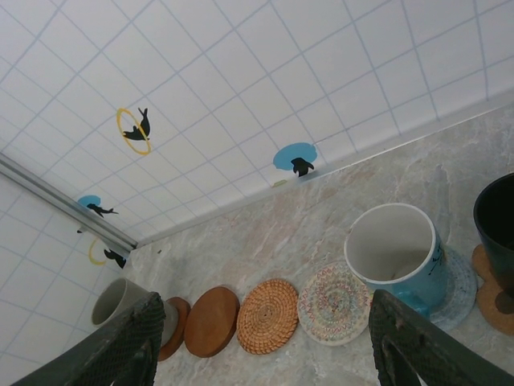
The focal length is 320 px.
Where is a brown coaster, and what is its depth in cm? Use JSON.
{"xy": [268, 315], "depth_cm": 44.1}
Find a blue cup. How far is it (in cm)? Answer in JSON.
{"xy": [393, 245], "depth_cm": 33.3}
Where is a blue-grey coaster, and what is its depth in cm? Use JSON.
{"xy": [446, 317], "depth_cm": 30.8}
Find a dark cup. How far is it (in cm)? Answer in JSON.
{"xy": [493, 212], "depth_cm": 27.4}
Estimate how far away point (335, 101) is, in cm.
51.3
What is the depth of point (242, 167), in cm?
64.6
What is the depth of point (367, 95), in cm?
49.7
